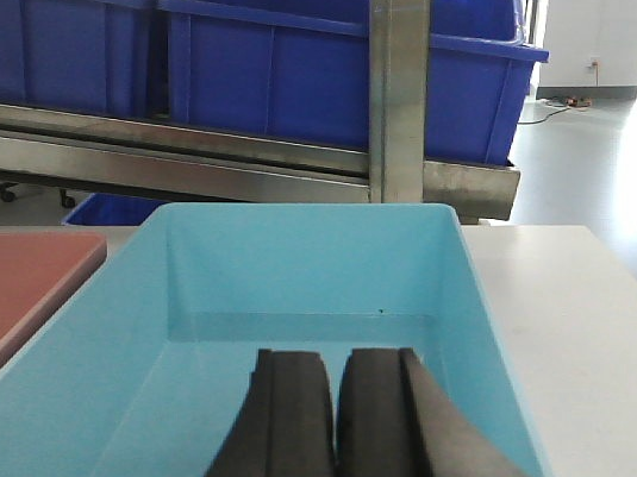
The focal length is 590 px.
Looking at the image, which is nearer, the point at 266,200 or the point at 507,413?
the point at 507,413

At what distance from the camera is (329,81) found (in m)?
0.693

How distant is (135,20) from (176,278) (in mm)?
363

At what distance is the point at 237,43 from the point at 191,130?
0.116 meters

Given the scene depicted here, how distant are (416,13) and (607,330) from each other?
351mm

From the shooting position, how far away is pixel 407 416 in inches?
3.66

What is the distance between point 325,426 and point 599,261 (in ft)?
1.926

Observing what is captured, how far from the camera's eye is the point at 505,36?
2.289 feet

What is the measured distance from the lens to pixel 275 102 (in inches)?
28.00

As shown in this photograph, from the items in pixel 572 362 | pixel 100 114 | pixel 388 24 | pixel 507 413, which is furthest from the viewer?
pixel 100 114

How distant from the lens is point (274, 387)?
9.8 centimetres

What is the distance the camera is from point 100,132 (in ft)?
2.360

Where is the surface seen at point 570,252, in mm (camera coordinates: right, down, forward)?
(270, 15, 621)

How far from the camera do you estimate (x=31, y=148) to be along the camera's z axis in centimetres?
71.1

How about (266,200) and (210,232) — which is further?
(266,200)

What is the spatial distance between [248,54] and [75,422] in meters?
0.481

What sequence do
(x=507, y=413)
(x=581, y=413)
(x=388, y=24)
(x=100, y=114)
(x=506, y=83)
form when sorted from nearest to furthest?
1. (x=507, y=413)
2. (x=581, y=413)
3. (x=388, y=24)
4. (x=506, y=83)
5. (x=100, y=114)

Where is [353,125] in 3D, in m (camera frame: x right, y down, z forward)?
(0.042, -0.137, 0.706)

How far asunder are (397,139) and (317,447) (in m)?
0.577

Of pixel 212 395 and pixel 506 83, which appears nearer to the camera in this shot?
pixel 212 395

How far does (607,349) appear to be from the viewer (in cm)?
46.6

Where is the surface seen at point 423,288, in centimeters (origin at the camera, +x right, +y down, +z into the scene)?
(8.7, 4.2, 48.5)

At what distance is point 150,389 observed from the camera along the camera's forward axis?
429 millimetres
